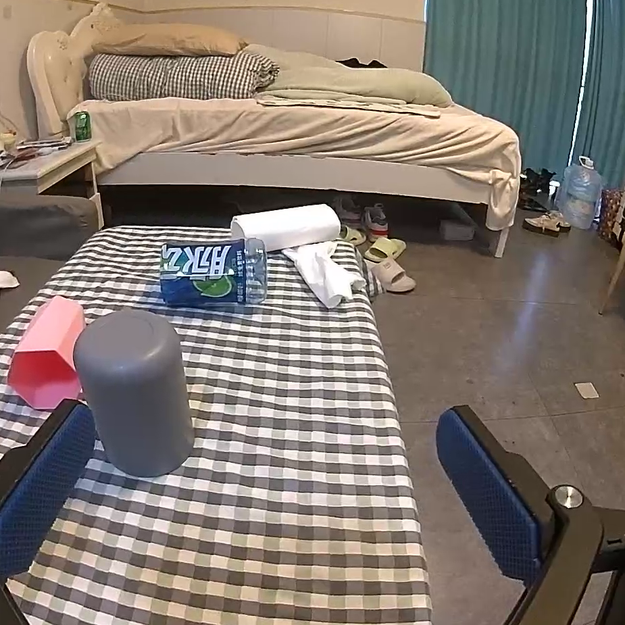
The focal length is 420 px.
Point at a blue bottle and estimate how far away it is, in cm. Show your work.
Location: (198, 274)
Endpoints: (160, 275), (266, 270)
Size in pixels = sqrt((266 - 160)^2 + (275 - 270)^2) = 106 px
Real size ≈ 10.8 cm
Depth = focal length * real size / size in pixels = 420 * 10.8 / 106 = 42.8 cm
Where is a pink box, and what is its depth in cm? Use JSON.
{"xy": [44, 378], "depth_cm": 29.8}
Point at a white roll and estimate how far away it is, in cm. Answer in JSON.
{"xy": [284, 229], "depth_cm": 54.6}
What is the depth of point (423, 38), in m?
2.59
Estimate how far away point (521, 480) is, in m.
0.07
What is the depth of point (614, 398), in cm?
94.0
